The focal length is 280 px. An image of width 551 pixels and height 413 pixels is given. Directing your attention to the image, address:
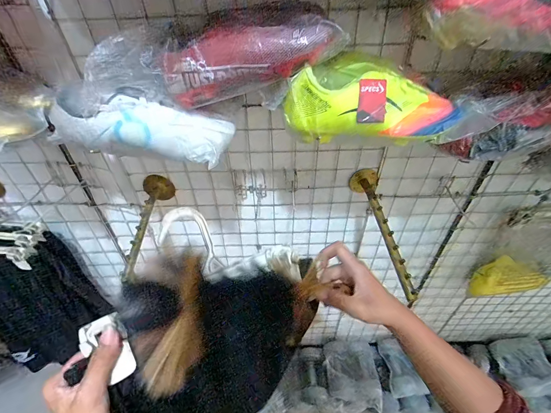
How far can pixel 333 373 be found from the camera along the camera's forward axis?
3.733 ft

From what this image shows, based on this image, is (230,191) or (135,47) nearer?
(135,47)

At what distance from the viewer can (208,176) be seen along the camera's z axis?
674 mm

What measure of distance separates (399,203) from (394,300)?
42.1 centimetres

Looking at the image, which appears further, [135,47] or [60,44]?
[60,44]

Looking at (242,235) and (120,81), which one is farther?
(242,235)

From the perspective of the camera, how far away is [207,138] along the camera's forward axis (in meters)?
0.400

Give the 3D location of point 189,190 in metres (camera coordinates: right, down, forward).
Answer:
(-0.216, -0.040, 0.704)

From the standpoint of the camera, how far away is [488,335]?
1220 mm

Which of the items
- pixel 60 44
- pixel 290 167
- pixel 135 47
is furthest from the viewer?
pixel 290 167

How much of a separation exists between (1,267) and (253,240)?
0.609 metres

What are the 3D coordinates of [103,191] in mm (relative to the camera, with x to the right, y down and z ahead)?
(-416, -36, 685)

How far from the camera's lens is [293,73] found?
0.360 meters

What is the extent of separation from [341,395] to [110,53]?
1.293 metres

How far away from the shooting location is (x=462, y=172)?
65.4 cm

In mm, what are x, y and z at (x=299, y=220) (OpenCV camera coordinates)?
(65, 37, 770)

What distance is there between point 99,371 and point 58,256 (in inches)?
23.88

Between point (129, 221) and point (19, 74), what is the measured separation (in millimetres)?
387

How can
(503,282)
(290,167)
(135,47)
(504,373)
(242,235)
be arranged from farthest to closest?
(504,373)
(503,282)
(242,235)
(290,167)
(135,47)

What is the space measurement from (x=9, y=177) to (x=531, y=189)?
1273 millimetres

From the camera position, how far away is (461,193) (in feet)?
2.329

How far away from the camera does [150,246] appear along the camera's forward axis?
819 millimetres

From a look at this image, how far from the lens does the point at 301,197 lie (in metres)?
0.717
